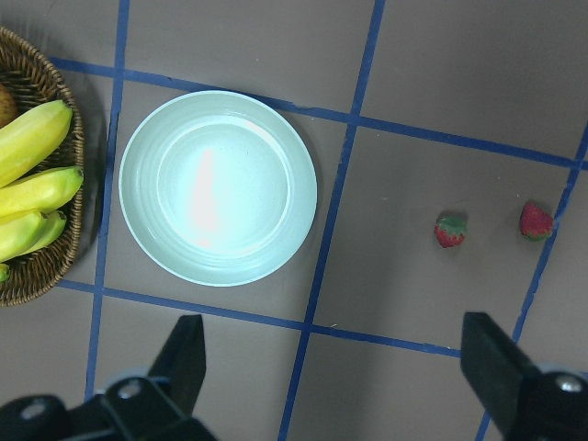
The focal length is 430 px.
**Question:** how far away is point <194, 94> from point <378, 247>
Report lengths in centimeters. Round it. Spell it out.
**Answer:** Twenty-five centimetres.

**Question:** What is the depth value of point <388, 151>? Report lengths in centimeters. Round it. Spell it out.
**Answer:** Forty-four centimetres.

**Question:** What depth would a depth sensor at the camera report for point <329, 299>? Report lengths in centimeters. Round it. Spell it out.
**Answer:** Forty-eight centimetres.

**Question:** What distance is there between point <150, 69> and point <539, 112>? Report lengths in centimeters. Round it. Spell it out.
**Answer:** Thirty-nine centimetres.

**Question:** In this picture, how far from the camera is point <539, 112>? Report lengths in centimeters. Round it. Spell it out.
**Answer:** Forty-three centimetres.

**Question:** Distance of point <92, 112> from the lens? Report lengths in centimeters. Round it. Spell it out.
**Answer:** Forty-three centimetres.

